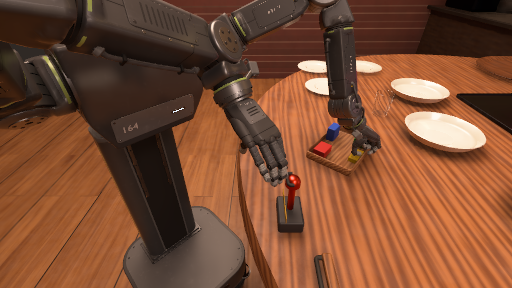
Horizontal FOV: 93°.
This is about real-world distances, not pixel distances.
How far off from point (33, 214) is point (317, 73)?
1970mm

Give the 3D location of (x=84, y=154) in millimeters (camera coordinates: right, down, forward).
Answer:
(-1435, 88, 2043)

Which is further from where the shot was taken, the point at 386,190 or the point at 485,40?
the point at 485,40

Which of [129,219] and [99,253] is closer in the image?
[99,253]

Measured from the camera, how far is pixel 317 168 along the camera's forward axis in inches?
29.70

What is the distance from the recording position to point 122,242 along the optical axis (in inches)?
54.68

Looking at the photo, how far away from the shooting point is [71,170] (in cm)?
188.3

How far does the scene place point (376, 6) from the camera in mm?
2864

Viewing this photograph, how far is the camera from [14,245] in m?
1.377

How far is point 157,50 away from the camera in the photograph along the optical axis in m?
0.280

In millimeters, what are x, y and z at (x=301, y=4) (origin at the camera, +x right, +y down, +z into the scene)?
(108, -330, 578)

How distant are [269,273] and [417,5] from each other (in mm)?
3539

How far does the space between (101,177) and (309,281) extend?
72.16 inches

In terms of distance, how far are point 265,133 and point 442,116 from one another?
904 mm

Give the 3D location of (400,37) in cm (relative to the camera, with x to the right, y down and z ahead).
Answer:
(181.1, -133.5, 306.1)

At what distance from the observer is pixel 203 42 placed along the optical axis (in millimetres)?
329

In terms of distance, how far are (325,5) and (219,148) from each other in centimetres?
164.5

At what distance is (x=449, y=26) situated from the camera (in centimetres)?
260.1

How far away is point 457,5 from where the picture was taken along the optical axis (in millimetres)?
2527

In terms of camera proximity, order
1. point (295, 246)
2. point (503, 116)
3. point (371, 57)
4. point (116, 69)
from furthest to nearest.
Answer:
point (371, 57) → point (503, 116) → point (295, 246) → point (116, 69)

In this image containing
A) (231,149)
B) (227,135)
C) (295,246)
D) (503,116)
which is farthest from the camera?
(227,135)

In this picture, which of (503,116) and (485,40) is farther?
(485,40)

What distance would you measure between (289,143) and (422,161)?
0.425m
